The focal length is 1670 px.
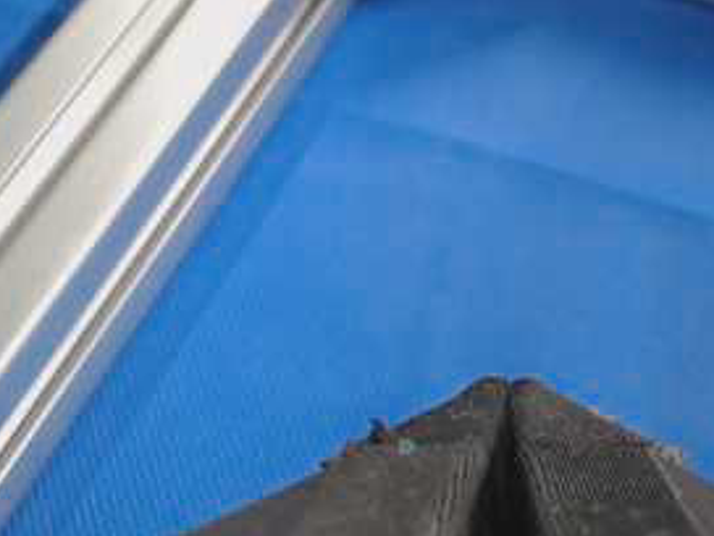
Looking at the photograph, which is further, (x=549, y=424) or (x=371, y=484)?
(x=549, y=424)

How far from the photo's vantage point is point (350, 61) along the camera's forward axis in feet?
1.03

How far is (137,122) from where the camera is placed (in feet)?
0.90

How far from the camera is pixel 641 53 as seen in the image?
31.4cm

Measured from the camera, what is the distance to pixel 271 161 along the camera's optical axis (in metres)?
0.30

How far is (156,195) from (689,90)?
102 millimetres

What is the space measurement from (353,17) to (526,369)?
3.54 inches

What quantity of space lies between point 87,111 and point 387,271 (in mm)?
55

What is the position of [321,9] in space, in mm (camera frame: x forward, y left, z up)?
(314, 6, 48)

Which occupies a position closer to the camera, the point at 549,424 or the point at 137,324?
the point at 549,424

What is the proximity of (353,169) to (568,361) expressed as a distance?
55 millimetres

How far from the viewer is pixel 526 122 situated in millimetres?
302

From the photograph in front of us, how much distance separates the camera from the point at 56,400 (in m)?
0.25

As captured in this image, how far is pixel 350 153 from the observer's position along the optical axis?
0.30m

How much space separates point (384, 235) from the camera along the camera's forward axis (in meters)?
0.28

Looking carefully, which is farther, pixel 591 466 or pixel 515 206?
pixel 515 206

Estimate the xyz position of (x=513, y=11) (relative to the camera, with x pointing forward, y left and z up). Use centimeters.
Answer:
(32.2, -3.0, 4.9)

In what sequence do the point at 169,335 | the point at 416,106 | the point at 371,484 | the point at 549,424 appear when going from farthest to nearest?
the point at 416,106
the point at 169,335
the point at 549,424
the point at 371,484

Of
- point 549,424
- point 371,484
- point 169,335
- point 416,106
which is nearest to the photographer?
point 371,484

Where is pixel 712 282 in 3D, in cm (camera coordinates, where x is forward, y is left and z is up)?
(27.6, -5.9, -0.2)

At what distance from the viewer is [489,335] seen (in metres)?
0.27

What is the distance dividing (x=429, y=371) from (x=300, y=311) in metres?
0.02
